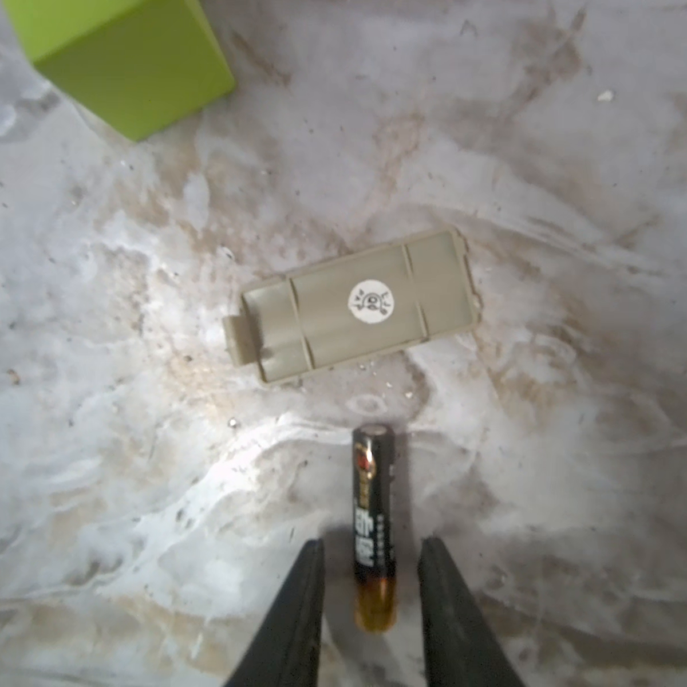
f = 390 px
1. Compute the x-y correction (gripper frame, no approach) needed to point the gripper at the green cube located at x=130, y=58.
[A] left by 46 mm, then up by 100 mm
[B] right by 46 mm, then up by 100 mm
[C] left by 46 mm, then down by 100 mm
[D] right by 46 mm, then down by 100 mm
[A] left by 46 mm, then up by 100 mm
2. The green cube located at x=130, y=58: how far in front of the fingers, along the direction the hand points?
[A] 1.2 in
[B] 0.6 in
[A] 1.2 in
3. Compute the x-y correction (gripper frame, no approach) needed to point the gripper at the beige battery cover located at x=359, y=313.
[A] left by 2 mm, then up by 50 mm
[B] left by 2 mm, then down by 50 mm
[A] left by 2 mm, then up by 50 mm
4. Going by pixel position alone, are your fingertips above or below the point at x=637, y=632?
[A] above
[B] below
[A] above
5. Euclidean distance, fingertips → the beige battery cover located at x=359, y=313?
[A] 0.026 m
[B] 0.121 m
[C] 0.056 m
[C] 0.056 m
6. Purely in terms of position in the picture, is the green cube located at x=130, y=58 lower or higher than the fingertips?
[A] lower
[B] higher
[B] higher
